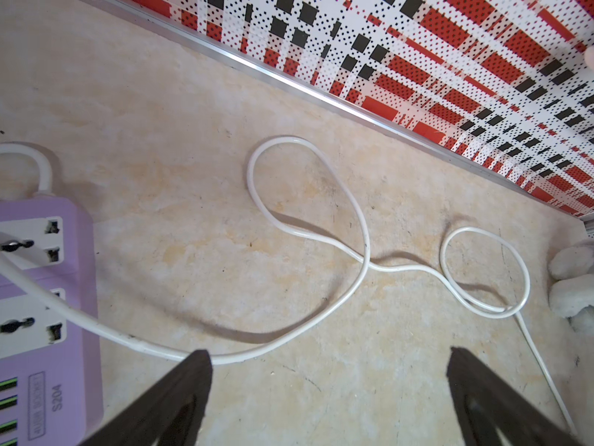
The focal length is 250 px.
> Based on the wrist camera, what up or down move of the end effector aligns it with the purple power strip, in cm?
8.4 cm down
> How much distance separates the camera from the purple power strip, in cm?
15.7 cm
